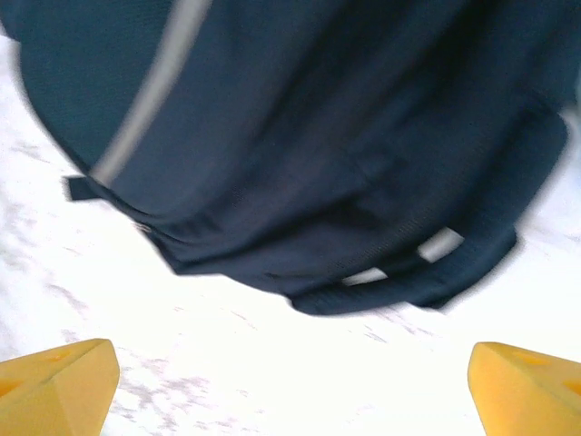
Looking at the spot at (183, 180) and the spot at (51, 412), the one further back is the spot at (183, 180).
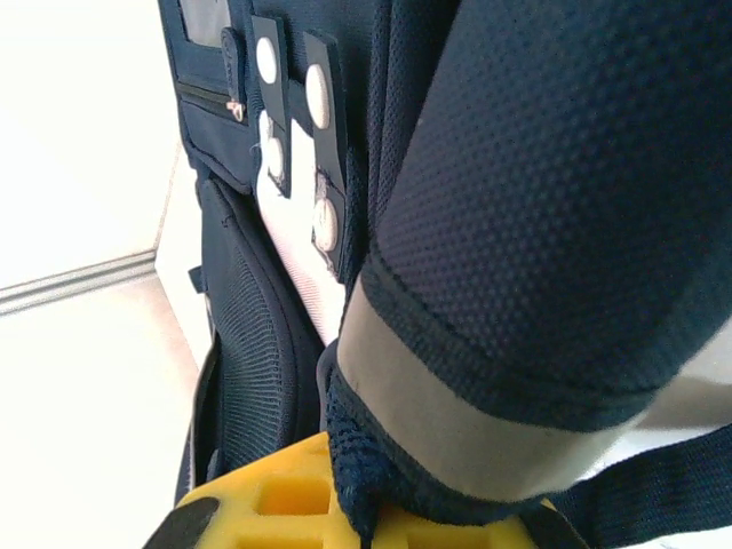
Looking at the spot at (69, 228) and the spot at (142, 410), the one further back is the spot at (142, 410).
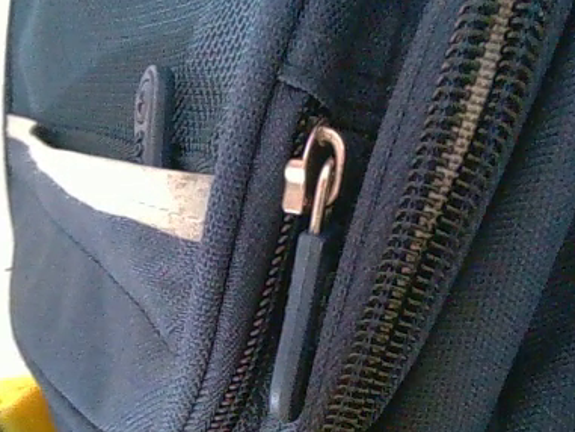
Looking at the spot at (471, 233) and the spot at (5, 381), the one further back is the spot at (5, 381).
